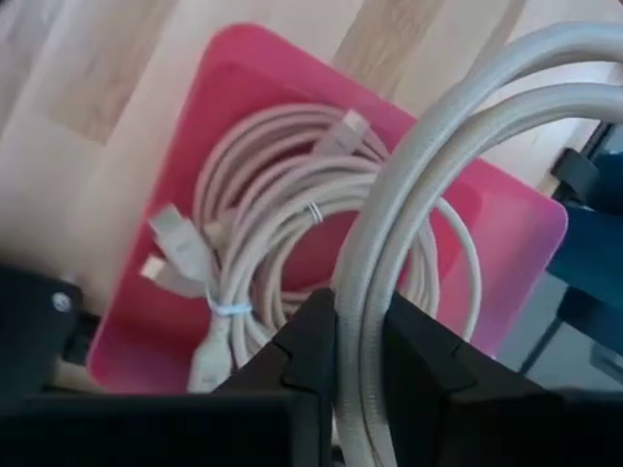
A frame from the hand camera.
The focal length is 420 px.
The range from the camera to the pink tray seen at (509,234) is 312 mm.
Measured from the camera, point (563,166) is 351 mm away.
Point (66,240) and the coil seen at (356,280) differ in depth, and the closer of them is the coil seen at (356,280).
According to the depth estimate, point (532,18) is 299 mm from the camera.
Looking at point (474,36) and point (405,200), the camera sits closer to point (405,200).
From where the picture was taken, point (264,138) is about 241 mm away.
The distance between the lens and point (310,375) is 62 mm.
